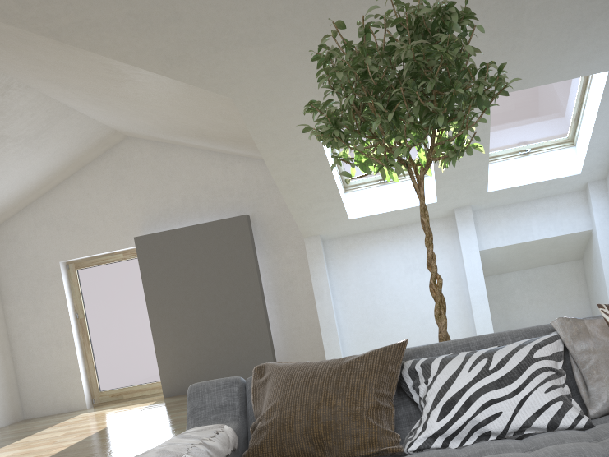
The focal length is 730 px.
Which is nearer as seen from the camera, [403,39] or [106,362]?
[403,39]

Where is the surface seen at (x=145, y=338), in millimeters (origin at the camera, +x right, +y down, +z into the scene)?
(-2311, 1589, 10531)

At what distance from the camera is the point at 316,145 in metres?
7.28

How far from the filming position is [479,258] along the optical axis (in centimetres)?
867

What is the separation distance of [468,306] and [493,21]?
3.84 meters

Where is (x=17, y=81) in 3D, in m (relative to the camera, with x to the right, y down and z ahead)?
(-2.93, -1.48, 7.80)

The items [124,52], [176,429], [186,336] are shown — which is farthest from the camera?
[186,336]

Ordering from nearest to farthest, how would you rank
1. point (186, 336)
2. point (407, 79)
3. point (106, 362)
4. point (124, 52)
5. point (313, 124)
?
point (407, 79) → point (124, 52) → point (313, 124) → point (186, 336) → point (106, 362)

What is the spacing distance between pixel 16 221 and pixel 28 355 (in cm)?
194

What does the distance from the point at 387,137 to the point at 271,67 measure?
3715 millimetres

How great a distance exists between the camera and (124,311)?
10.6 meters

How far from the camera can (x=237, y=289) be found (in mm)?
9823

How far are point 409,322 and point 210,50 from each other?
4388 millimetres

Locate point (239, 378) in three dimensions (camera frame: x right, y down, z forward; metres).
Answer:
(-0.23, 0.53, 2.56)

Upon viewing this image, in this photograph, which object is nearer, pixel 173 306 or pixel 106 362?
pixel 173 306

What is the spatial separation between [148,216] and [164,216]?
9.5 inches

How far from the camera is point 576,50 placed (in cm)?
642

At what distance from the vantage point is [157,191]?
10.4 meters

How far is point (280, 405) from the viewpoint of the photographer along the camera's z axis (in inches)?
89.5

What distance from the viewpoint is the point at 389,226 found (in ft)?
29.5

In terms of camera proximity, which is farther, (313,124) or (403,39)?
(313,124)

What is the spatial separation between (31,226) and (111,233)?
1.21m

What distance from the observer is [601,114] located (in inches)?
288
